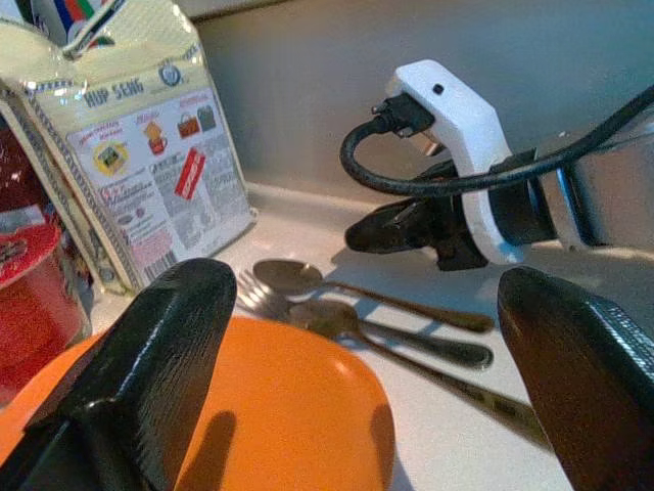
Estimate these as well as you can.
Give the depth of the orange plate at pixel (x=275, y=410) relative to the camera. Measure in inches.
about 8.7 inches
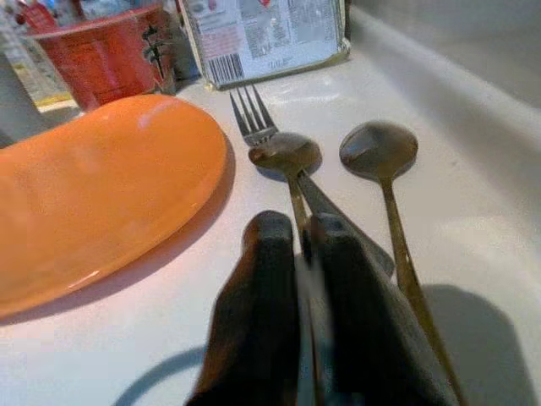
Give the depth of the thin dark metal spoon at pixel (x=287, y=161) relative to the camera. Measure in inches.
about 7.5 inches
